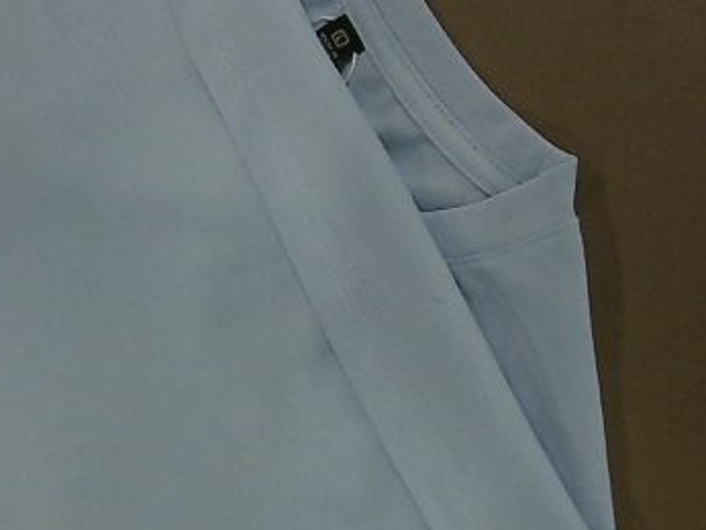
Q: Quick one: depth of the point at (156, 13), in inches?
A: Somewhere near 14.3 in.
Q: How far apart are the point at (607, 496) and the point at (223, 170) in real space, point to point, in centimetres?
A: It's about 17.4 cm.
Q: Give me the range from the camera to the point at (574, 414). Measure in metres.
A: Approximately 0.293 m.
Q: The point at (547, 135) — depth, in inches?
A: Estimated at 11.9 in.
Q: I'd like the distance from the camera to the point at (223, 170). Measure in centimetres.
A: Estimated at 34.6 cm.
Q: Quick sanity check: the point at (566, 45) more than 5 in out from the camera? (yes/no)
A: yes
